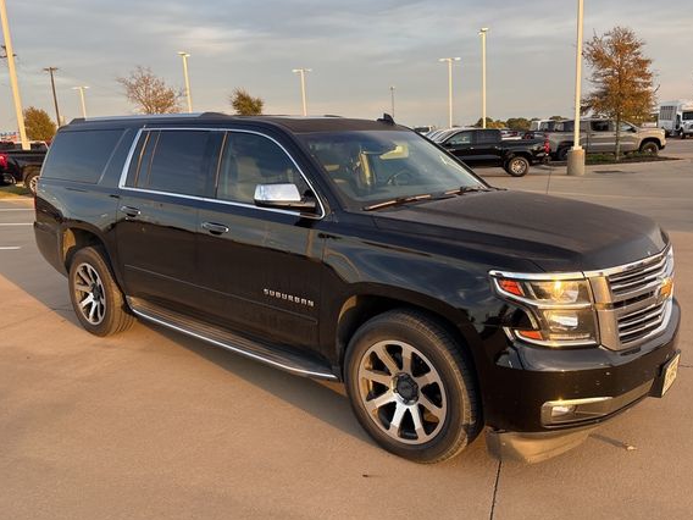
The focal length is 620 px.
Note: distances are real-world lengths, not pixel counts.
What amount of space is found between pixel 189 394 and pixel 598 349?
274 centimetres

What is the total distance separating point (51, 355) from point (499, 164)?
1954 centimetres

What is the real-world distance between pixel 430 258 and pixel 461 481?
1.17m

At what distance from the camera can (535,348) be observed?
287 cm

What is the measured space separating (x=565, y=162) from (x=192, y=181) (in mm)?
26391

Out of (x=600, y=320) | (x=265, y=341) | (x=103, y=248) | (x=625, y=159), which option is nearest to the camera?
(x=600, y=320)

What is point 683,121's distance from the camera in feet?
154

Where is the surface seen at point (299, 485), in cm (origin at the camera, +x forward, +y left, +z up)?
(322, 24, -116)

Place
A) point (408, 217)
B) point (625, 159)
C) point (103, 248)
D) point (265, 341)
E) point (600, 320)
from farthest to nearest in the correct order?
point (625, 159)
point (103, 248)
point (265, 341)
point (408, 217)
point (600, 320)

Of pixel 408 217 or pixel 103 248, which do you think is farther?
pixel 103 248

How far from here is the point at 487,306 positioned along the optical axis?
2914 millimetres

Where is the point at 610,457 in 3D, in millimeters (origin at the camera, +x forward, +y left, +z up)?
(3373, -1430, -1066)

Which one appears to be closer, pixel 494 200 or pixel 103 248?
pixel 494 200

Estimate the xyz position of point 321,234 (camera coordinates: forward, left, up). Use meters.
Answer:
(3.58, 0.14, 0.14)

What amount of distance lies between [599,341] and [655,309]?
1.83ft

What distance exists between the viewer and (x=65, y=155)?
5.91 m

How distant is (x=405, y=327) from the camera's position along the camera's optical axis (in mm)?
3181

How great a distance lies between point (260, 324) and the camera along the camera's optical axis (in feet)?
13.3

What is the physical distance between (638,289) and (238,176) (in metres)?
2.55

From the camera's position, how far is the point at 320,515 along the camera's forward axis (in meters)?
2.96

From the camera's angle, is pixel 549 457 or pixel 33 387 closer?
pixel 549 457

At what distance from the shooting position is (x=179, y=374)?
15.5 ft

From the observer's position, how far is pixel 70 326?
595 cm
